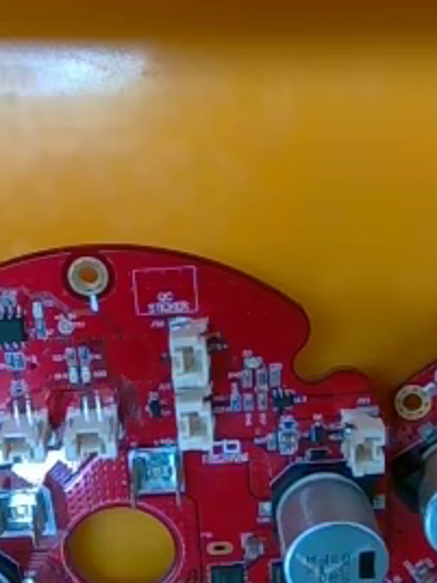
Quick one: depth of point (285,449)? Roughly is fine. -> It's about 5 in away.
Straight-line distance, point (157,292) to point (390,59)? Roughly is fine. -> Somewhere around 2 in.
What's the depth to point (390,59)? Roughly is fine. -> The depth is 5 in.
